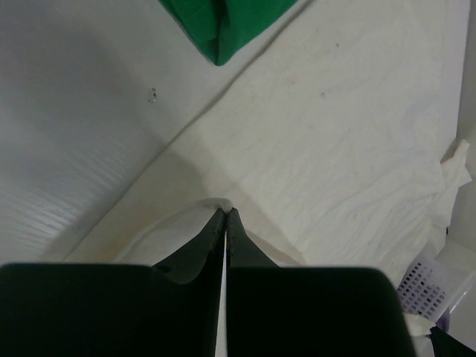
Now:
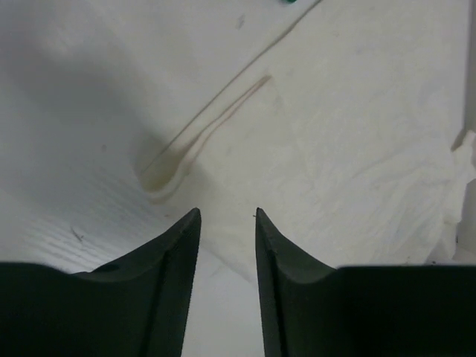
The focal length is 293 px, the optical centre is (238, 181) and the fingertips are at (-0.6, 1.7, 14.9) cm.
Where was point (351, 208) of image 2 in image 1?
[323, 242]
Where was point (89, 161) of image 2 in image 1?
out of view
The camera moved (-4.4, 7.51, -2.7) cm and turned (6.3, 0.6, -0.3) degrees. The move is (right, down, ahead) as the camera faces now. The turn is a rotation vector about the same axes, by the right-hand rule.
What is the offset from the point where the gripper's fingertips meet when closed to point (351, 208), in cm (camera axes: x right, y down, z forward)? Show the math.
Same point in image 1: (323, 242)
Lens distortion: small
Without the rotation = (323, 242) rotated by (-6.3, -0.6, 0.3) degrees = (322, 277)
Parallax in y = 277 - 208 = 69 px
Pixels from centre = 277 - 181 = 96 px
Depth = (focal length × move down - pixels from centre × move ahead) / parallax = (293 × 7.51 - 96 × (-2.7)) / 69 = (2200.43 - (-259.2)) / 69 = 2459.63 / 69 = 35.6 cm
Right of the camera ≈ 13.9 cm
Down from the camera ≈ 3.4 cm
From the fingertips = (right, down, depth) - fingertips = (13.9, 3.4, 35.6) - (-0.6, 1.7, 14.9) = (14.5, 1.7, 20.7) cm
If I closed now, would that point be between the fingertips? no
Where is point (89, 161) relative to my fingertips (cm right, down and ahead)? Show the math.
Same point in image 1: out of view, so can't triangulate
Estimated depth ≈ 16.5 cm
Right of the camera = (x - centre x) × depth / focal length = (89 - 238) × 16.5 / 293 = -8.4 cm
Down from the camera = (y - centre y) × depth / focal length = (161 - 181) × 16.5 / 293 = -1.1 cm
From the fingertips = (right, down, depth) - fingertips = (-8.4, -1.1, 16.5) - (-0.6, 1.7, 14.9) = (-7.8, -2.8, 1.6) cm
If I closed now, would that point be between the fingertips? no
